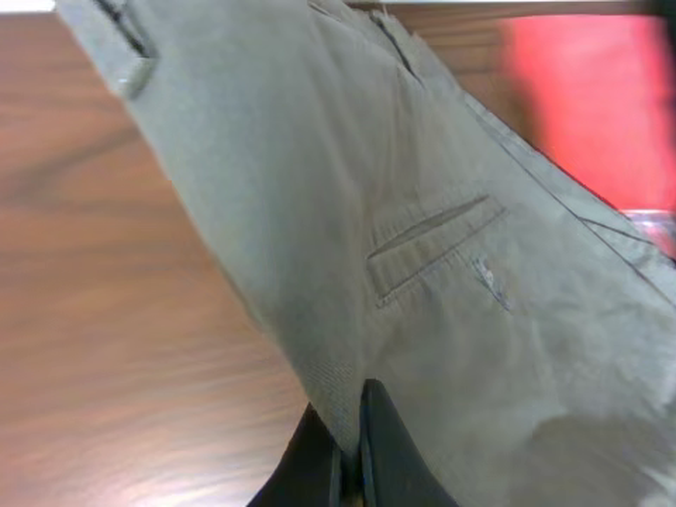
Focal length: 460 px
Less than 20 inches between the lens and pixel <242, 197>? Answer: yes
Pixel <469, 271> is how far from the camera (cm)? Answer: 25.0 centimeters
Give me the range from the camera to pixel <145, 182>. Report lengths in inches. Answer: 10.0 inches
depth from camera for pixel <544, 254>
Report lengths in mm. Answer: 255 millimeters
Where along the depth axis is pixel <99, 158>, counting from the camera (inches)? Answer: 9.9 inches
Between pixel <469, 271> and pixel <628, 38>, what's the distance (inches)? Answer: 7.6 inches
